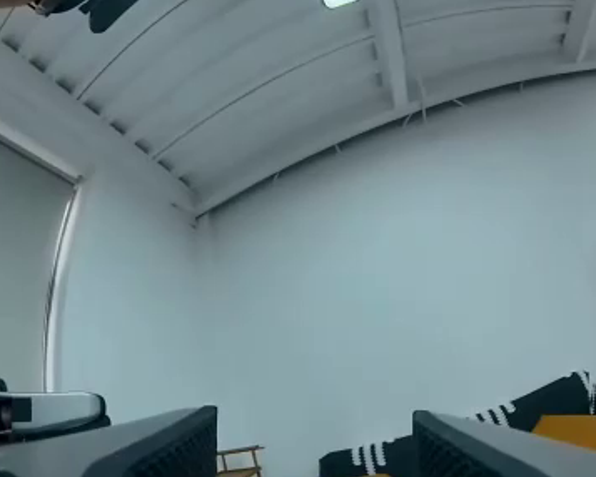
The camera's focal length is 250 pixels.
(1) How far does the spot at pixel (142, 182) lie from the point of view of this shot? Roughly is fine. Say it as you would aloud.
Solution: one hundred fifty-eight centimetres
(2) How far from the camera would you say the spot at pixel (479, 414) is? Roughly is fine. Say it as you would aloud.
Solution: seventy-nine centimetres
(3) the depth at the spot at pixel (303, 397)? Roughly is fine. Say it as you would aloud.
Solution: one hundred sixteen centimetres
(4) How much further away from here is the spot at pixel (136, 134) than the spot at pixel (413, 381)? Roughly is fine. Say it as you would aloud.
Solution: fifty centimetres
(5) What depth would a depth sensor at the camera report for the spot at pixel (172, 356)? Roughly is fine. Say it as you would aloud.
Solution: one hundred twenty-four centimetres
